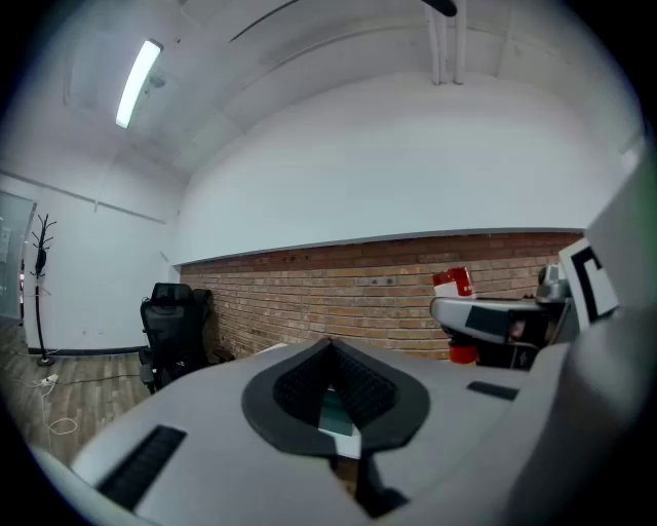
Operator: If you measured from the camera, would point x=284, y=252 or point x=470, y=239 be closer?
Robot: point x=470, y=239
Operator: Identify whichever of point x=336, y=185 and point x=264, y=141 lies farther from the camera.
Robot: point x=264, y=141
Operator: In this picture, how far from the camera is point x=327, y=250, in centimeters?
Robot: approximately 100.4 centimeters
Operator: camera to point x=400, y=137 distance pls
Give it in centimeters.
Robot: approximately 75.5 centimeters
